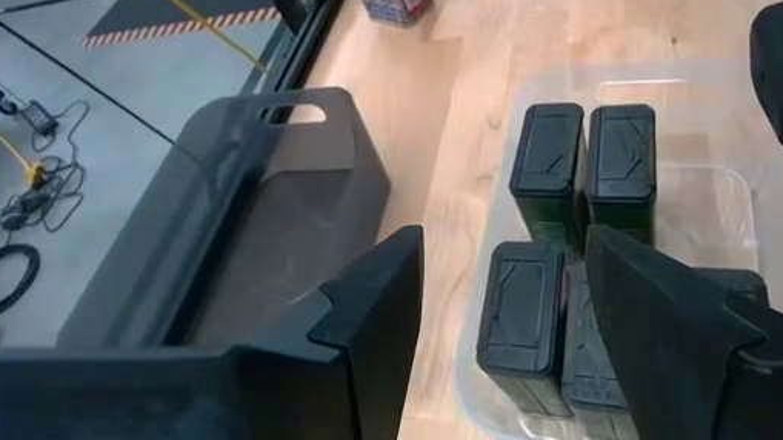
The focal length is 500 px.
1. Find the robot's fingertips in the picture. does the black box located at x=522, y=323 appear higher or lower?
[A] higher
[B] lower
[B]
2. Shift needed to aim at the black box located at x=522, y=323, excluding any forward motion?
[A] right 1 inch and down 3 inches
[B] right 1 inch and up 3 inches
[A]
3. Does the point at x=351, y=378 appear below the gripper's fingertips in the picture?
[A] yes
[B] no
[A]
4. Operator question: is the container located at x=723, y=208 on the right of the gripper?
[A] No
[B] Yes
[B]
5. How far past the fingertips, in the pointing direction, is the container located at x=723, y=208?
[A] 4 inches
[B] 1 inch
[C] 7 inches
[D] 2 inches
[C]
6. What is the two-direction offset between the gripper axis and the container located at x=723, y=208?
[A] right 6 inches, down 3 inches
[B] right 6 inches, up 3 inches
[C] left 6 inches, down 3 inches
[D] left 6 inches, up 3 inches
[A]
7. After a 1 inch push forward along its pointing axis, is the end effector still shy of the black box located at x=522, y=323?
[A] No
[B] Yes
[B]
